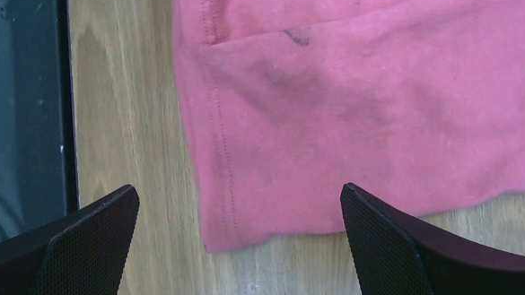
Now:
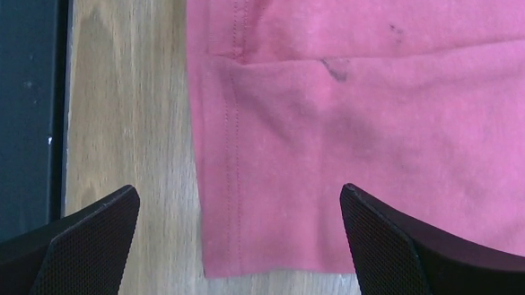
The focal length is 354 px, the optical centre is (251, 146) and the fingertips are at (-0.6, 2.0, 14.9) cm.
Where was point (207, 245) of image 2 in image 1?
[205, 221]
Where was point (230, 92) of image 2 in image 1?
[208, 75]
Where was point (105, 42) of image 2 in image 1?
[99, 54]
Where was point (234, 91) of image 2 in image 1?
[211, 74]
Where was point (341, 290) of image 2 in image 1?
[342, 254]
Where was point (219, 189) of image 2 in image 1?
[210, 167]
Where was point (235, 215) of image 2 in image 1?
[228, 189]
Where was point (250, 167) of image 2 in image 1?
[236, 142]
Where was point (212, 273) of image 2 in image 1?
[212, 247]
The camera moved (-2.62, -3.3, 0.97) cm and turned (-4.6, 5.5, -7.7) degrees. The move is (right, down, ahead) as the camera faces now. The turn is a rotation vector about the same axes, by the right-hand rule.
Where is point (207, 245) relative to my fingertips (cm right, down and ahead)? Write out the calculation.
In image 1: (205, 221)
Lens distortion: small
Without the rotation = (205, 221) rotated by (4.6, -5.5, 7.7) degrees = (163, 184)
Disparity in y = 184 - 245 = -61 px
Pixels from centre = 184 - 146 = 38 px
Depth = (focal length × move down - pixels from centre × move ahead) / disparity = (354 × (-3.3) - 38 × 0.97) / (-61) = (-1168.2 - 36.86) / (-61) = -1205.06 / (-61) = 19.8 cm
Right of the camera = (x - centre x) × depth / focal length = (207 - 251) × 19.8 / 354 = -2.5 cm
Down from the camera = (y - centre y) × depth / focal length = (245 - 146) × 19.8 / 354 = 5.5 cm
From the fingertips = (right, down, depth) - fingertips = (-2.5, 5.5, 19.8) - (-0.6, 2.0, 14.9) = (-1.9, 3.5, 4.9) cm
Between the fingers? no
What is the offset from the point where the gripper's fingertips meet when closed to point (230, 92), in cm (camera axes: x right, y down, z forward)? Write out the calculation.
In image 1: (208, 75)
Lens distortion: small
Without the rotation = (208, 75) rotated by (4.6, -5.5, 7.7) degrees = (184, 36)
Disparity in y = 36 - 92 = -56 px
Pixels from centre = 36 - 146 = -110 px
Depth = (focal length × move down - pixels from centre × move ahead) / disparity = (354 × (-3.3) - (-110) × 0.97) / (-56) = (-1168.2 - (-106.7)) / (-56) = -1061.5 / (-56) = 19.0 cm
Right of the camera = (x - centre x) × depth / focal length = (230 - 251) × 19.0 / 354 = -1.1 cm
Down from the camera = (y - centre y) × depth / focal length = (92 - 146) × 19.0 / 354 = -2.9 cm
From the fingertips = (right, down, depth) - fingertips = (-1.1, -2.9, 19.0) - (-0.6, 2.0, 14.9) = (-0.5, -4.9, 4.1) cm
Between the fingers? no
